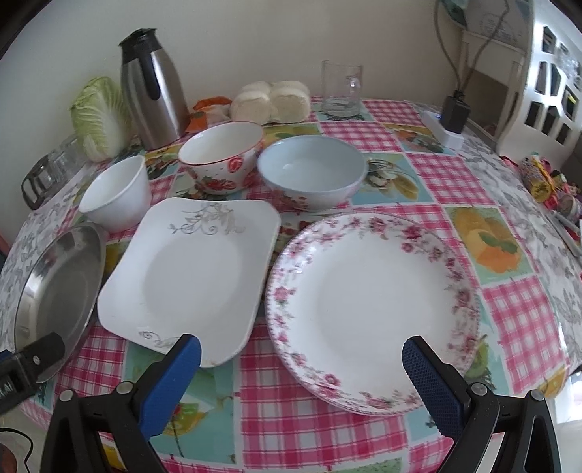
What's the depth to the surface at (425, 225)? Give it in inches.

roughly 10.0 in

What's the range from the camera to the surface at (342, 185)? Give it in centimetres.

roughly 25.8 cm

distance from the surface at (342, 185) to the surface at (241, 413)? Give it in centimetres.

roughly 23.9 cm

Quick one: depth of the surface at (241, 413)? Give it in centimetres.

roughly 14.5 cm

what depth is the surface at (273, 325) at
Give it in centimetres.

roughly 16.5 cm

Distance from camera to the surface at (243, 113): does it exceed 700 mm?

no

